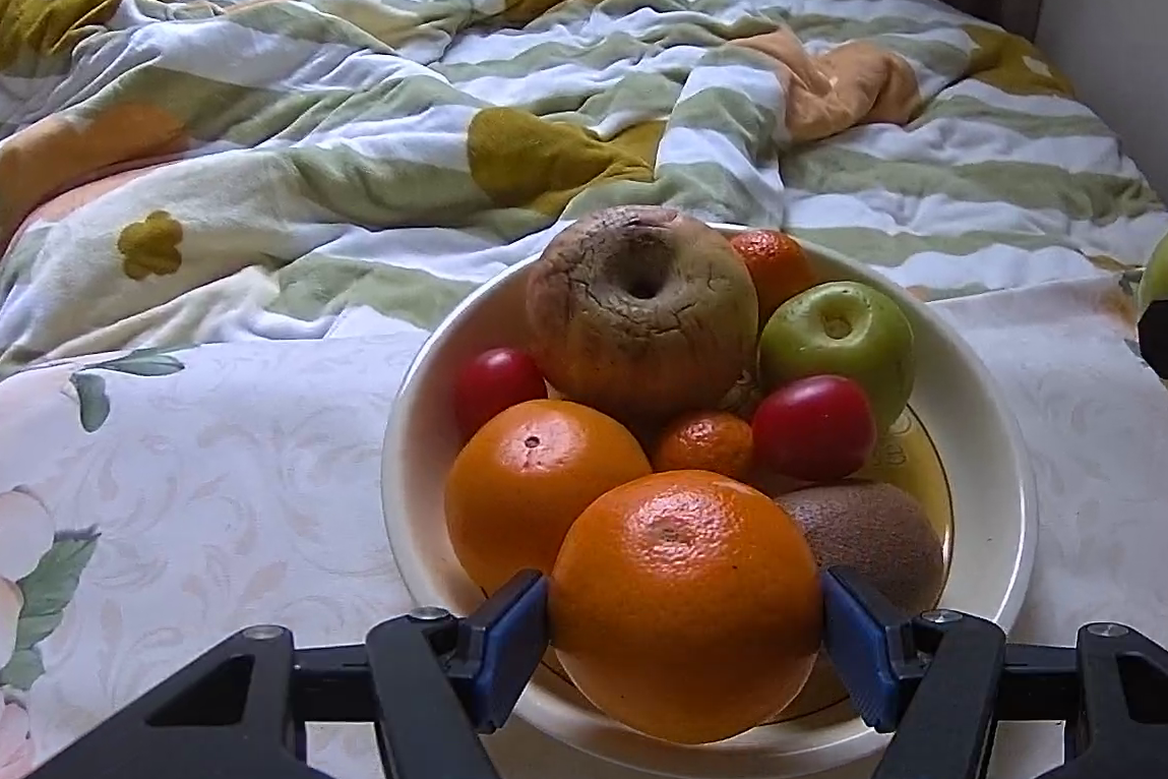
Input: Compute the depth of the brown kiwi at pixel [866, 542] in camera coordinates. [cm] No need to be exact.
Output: about 19 centimeters
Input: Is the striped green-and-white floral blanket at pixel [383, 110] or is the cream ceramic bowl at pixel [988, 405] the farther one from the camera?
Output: the striped green-and-white floral blanket
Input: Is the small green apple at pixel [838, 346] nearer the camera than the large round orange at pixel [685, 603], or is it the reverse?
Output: the large round orange
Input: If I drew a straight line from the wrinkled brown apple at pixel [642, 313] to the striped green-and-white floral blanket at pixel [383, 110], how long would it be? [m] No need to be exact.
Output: about 0.58 meters
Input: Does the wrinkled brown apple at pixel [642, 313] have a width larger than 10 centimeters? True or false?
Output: false
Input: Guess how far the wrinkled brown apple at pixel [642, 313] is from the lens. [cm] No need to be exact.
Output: about 21 centimeters
